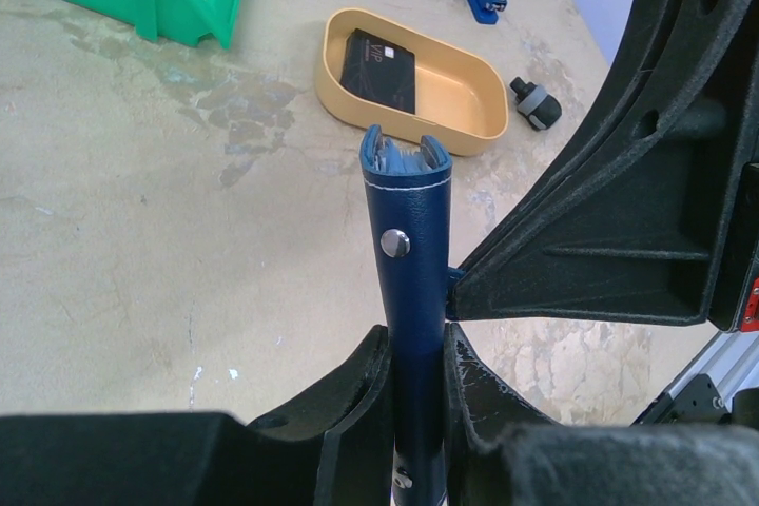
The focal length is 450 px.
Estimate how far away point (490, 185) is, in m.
0.48
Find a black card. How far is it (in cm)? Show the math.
Pixel: (378, 62)
Opposite edges: (345, 59), (414, 80)
Size in pixels = √((414 − 345)² + (80 − 59)²) = 72 px
Actual size ≈ 6.5 cm
Distance from the camera = focal length × actual size / size in pixels = 450 × 6.5 / 72 = 40.6 cm
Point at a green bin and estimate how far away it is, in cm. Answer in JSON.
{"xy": [180, 20], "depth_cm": 33.5}
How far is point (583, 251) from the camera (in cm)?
14.1
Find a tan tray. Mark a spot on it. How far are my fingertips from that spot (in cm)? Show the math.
Where the fingertips would meet: at (422, 334), depth ≈ 14.8 cm
Tan tray: at (460, 115), depth ≈ 48.1 cm
Ahead = object depth − fingertip depth = 48.1 − 14.8 = 33.3 cm
Right of the fingertips ≈ 2.2 cm
Down from the fingertips ≈ -17.6 cm
Total distance = √(ahead² + right² + down²) = √(33.3² + 2.2² + (-17.6)²) = 37.7 cm
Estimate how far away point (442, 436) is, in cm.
12.4
